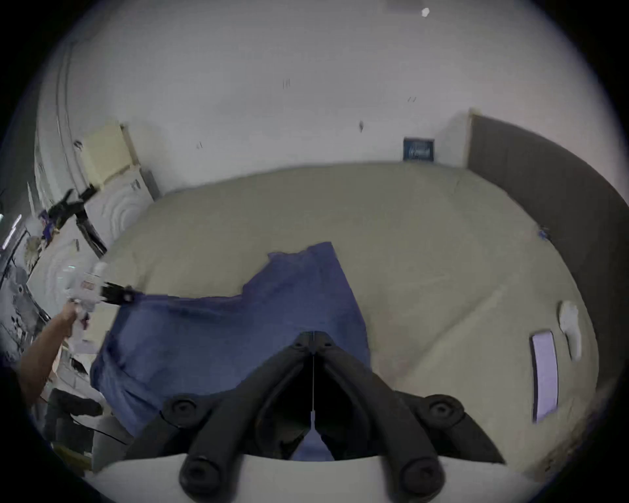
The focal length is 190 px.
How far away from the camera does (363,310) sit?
264 millimetres

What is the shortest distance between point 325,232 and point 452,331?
315 mm

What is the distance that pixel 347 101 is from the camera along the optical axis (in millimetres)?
687

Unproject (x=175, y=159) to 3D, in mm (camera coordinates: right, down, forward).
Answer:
(-988, -655, 978)

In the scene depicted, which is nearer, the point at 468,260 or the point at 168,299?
the point at 468,260

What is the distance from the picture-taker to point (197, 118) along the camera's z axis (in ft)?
2.561

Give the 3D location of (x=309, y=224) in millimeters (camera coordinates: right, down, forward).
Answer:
(-13, -68, 450)

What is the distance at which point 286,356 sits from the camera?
3.04 inches

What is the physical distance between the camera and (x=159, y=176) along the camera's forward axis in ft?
3.555

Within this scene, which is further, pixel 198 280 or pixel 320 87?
pixel 320 87

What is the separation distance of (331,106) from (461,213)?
0.750m

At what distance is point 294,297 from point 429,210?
0.397 m

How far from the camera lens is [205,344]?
0.777ft

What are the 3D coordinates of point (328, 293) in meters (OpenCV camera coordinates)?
(0.023, 0.066, 0.293)

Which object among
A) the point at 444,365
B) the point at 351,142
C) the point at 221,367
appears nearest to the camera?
the point at 444,365

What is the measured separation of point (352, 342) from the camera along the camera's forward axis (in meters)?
0.230

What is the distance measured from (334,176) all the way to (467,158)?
0.791 meters

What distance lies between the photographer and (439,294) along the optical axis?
0.253m

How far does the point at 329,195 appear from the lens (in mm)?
552

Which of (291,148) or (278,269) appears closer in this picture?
(278,269)

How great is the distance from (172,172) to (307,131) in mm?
1064

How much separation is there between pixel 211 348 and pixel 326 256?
25.9 centimetres

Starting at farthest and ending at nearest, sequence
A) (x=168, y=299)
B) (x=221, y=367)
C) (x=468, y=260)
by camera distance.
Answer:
(x=168, y=299)
(x=468, y=260)
(x=221, y=367)
